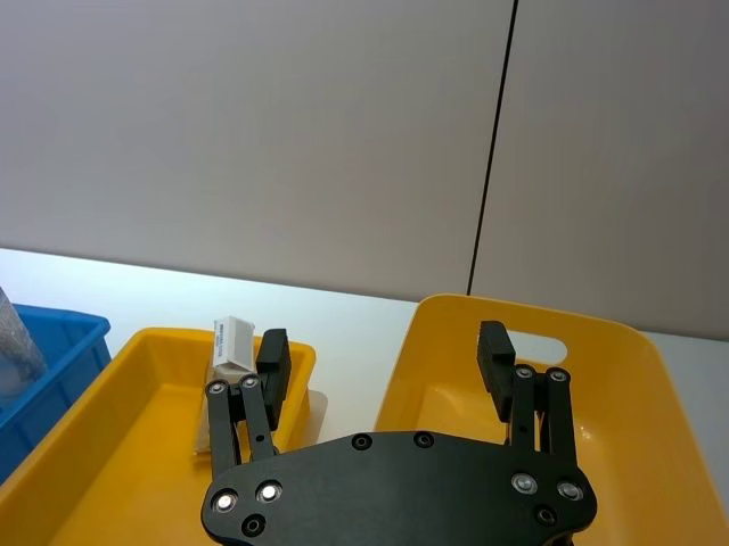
- camera depth of the spot at (x=83, y=18): 47.2 cm
- depth order the spot at (x=504, y=280) vs the spot at (x=652, y=431) - farther: the spot at (x=504, y=280)
- depth of the spot at (x=295, y=54): 45.8 cm
- more distant of the spot at (x=304, y=181) / the spot at (x=43, y=423): the spot at (x=304, y=181)
- true distance the spot at (x=83, y=18) to the spot at (x=320, y=385): 46.5 cm
- camera-to-spot at (x=320, y=385) distance: 48.0 cm
